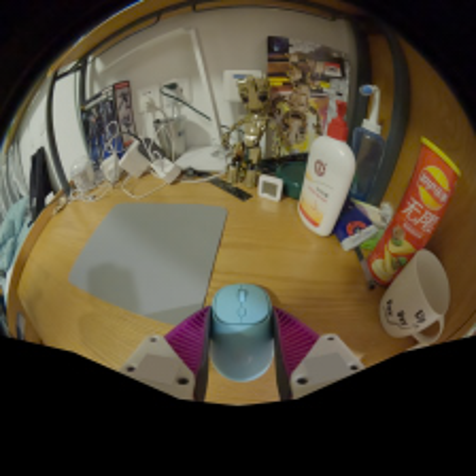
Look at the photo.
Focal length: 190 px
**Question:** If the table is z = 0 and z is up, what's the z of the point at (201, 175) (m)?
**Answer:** 0.000 m.

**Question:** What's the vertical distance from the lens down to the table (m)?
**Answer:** 0.203 m.

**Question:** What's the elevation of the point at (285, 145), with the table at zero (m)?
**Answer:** 0.059 m.

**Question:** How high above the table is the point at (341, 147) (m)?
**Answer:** 0.143 m.

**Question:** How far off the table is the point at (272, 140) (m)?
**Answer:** 0.072 m.

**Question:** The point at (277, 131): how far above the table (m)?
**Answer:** 0.096 m.

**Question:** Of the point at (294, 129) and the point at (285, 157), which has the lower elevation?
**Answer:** The point at (285, 157).

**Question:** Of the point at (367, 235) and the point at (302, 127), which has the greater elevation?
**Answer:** The point at (302, 127).

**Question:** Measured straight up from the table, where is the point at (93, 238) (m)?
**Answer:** 0.000 m.

